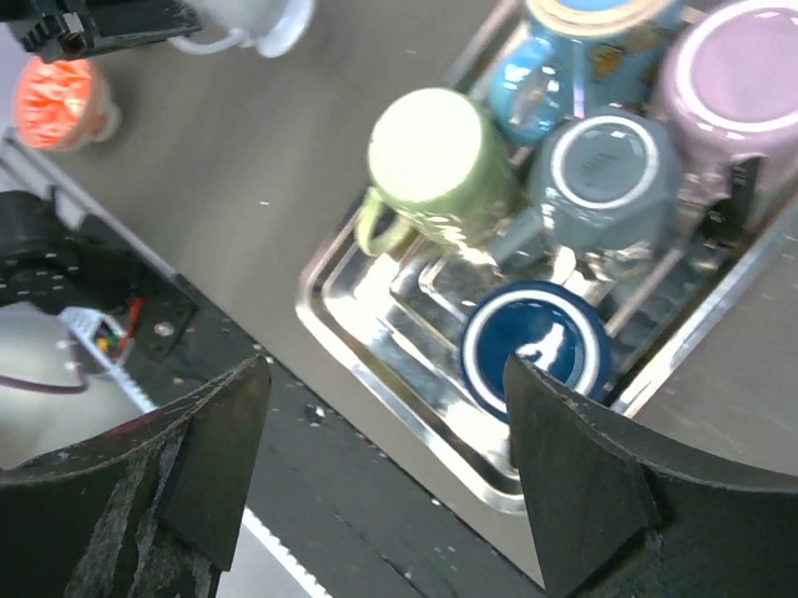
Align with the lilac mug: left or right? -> right
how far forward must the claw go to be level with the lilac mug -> about 16.0 centimeters
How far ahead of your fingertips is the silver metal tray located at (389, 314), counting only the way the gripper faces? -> about 16.6 centimeters
